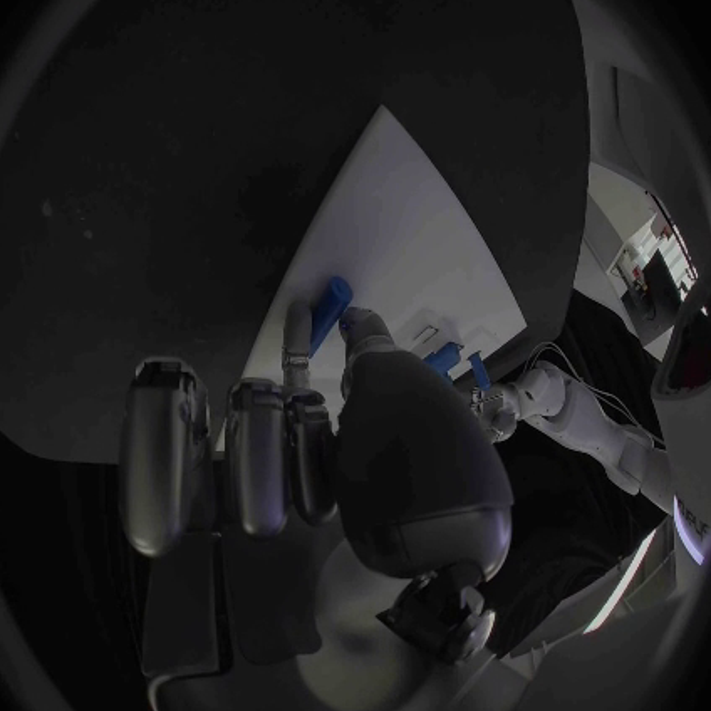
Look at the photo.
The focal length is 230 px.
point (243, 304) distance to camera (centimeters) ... 12.7
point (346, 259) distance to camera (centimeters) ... 12.1
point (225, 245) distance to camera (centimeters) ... 9.4
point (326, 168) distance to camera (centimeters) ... 8.4
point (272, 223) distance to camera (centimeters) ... 9.5
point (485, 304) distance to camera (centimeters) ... 20.2
